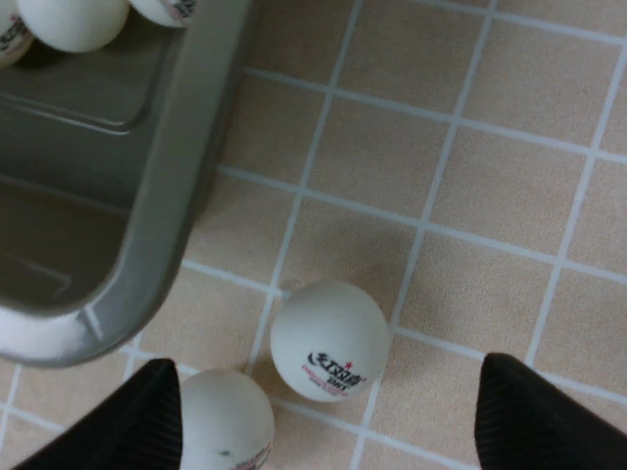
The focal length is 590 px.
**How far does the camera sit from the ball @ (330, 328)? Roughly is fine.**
Approx. 19 centimeters

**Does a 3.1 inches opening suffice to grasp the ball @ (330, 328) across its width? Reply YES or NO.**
YES

